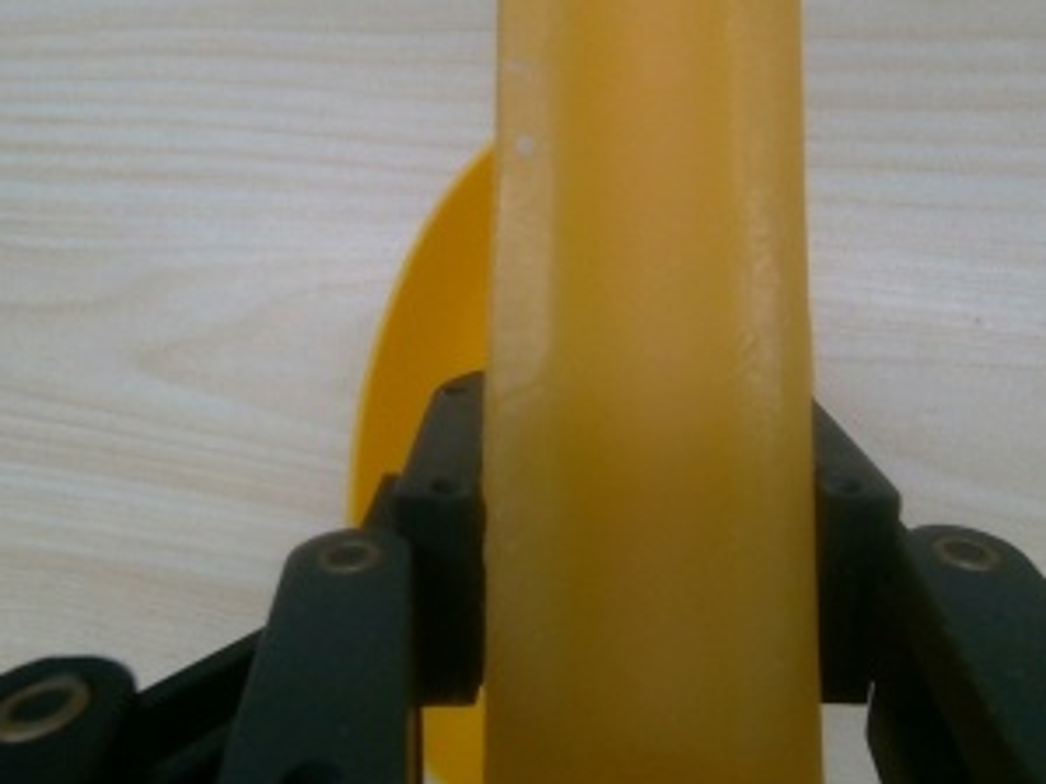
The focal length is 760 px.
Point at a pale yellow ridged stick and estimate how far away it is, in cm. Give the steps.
Pixel: (652, 383)
Edge pixels: (491, 377), (809, 377)
Span in pixels = 809 - 491 = 318 px
Real span ≈ 3.1 cm
Distance from the camera = focal length · real span / span in pixels = 760 · 3.1 / 318 = 7.4 cm
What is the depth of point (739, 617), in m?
0.07
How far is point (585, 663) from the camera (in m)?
0.07
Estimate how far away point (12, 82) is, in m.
0.22
